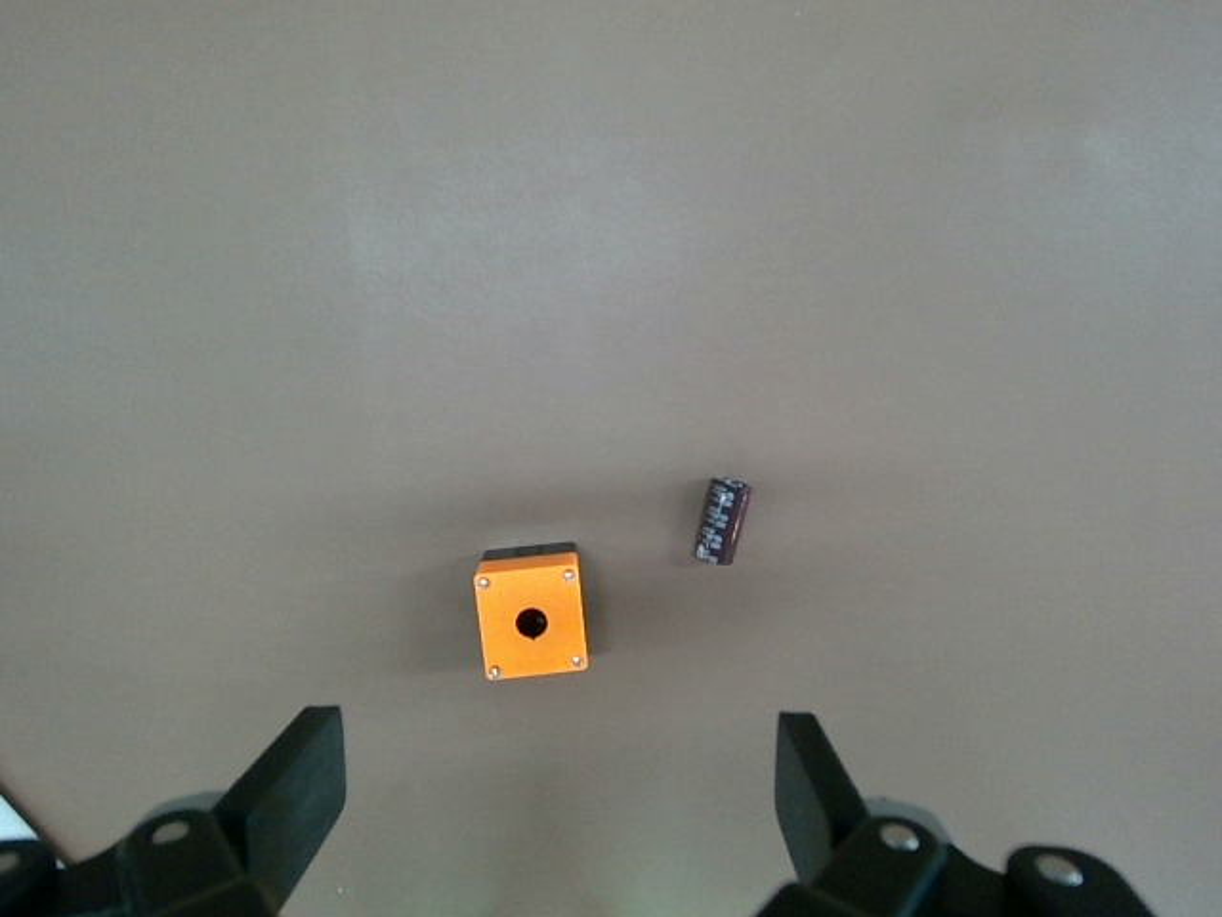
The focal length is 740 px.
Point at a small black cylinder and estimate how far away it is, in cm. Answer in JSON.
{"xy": [716, 520], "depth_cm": 54.9}
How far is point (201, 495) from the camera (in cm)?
54.3
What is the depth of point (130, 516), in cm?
54.2
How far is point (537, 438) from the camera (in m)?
0.554
